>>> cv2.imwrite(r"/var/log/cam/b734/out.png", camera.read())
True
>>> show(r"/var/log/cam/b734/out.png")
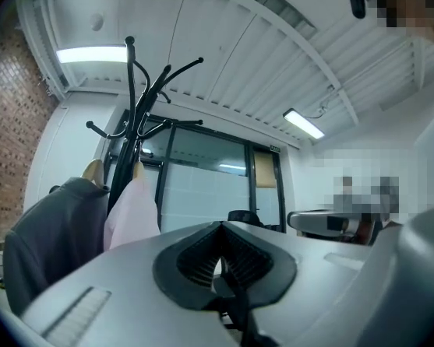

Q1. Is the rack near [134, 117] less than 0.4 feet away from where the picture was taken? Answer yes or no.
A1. no

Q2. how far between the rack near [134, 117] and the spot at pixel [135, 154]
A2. I'd say 0.3 feet.

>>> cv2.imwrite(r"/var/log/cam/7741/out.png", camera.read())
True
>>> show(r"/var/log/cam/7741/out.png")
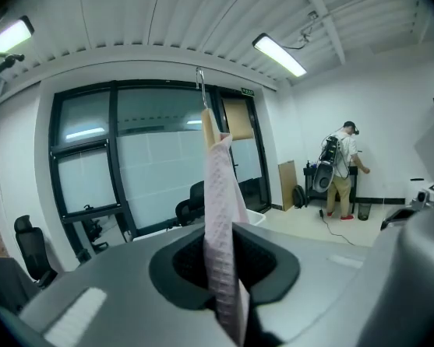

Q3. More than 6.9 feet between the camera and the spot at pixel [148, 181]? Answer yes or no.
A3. no

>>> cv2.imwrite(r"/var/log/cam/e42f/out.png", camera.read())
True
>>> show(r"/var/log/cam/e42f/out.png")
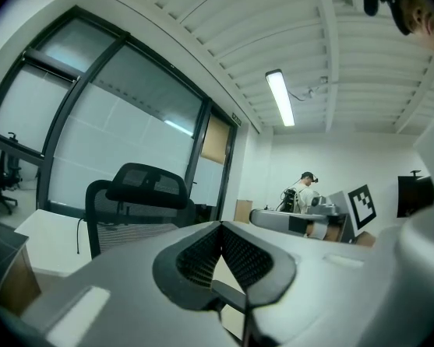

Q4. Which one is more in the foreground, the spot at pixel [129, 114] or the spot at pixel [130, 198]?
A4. That would be the spot at pixel [130, 198].

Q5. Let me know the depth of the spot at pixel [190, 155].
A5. 5.7 feet or so.

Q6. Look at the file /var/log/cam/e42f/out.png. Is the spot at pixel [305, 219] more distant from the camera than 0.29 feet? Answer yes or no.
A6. yes

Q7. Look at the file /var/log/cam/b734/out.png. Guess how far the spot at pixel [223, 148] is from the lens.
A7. Roughly 7.7 feet.

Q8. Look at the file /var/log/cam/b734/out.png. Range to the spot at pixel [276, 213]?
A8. About 7.9 feet from the camera.

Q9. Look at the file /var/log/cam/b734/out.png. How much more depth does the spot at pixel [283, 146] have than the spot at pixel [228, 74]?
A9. I'd say 4.4 feet.

